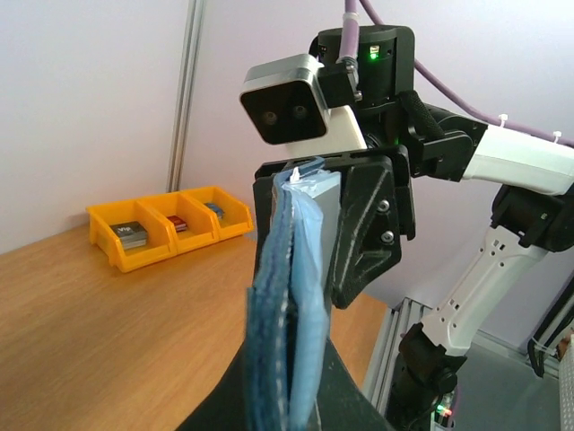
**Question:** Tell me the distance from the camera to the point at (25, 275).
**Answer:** 0.634 meters

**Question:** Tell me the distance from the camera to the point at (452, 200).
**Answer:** 0.759 meters

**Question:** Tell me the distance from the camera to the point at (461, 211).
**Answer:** 0.758 meters

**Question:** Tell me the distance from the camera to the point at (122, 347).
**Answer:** 0.552 meters

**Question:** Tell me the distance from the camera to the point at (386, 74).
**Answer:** 0.250 meters

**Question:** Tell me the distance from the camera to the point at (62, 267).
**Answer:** 0.675 meters

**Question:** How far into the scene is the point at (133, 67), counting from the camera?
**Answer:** 0.775 meters

